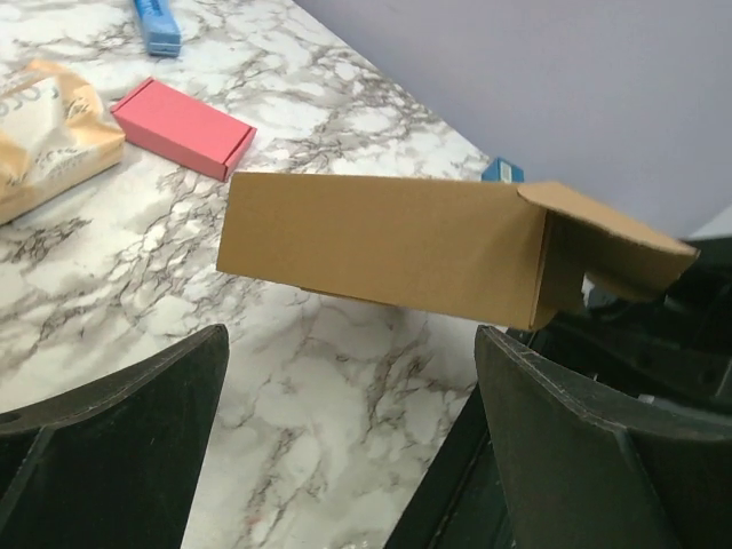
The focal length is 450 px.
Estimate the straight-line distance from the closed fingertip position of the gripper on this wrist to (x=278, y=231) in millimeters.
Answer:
118

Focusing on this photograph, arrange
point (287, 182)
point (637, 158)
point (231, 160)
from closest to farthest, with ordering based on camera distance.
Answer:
point (287, 182) < point (231, 160) < point (637, 158)

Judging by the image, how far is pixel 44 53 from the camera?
49.4cm

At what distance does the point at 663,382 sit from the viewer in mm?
212

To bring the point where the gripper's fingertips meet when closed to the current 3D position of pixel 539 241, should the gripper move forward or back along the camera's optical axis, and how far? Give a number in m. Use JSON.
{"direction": "forward", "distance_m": 0.037}

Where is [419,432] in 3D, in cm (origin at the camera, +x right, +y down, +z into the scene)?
(4.6, 14.2, 41.4)

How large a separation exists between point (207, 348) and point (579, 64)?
2.322 ft

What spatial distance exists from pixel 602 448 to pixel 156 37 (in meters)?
0.651

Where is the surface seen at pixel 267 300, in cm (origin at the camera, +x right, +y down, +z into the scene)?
(-9.8, 1.9, 42.9)

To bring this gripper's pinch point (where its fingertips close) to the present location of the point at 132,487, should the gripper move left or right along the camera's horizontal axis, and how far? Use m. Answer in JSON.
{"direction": "left", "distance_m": 0.042}

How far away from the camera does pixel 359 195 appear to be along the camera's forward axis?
22.7cm

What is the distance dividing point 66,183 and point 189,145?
121mm

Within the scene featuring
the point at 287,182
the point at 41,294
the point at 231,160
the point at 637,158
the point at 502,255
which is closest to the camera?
the point at 502,255

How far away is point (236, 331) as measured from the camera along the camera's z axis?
1.311 ft

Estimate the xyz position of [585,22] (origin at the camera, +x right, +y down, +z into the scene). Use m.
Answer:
(0.299, -0.357, 0.614)

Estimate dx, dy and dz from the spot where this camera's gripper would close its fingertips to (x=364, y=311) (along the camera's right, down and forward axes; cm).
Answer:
(0.1, 1.4, 31.8)

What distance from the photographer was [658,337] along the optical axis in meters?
0.261

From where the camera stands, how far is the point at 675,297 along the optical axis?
262 millimetres

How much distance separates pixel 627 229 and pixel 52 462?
0.180 m

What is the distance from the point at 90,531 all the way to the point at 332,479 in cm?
30.8

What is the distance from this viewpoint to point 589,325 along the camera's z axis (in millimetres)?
253

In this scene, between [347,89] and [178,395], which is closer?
[178,395]

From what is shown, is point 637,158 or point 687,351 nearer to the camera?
point 687,351

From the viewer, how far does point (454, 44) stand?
71.9cm

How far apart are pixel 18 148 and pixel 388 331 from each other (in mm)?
352

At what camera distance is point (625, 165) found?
0.694m

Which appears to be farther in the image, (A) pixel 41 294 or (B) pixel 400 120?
(B) pixel 400 120
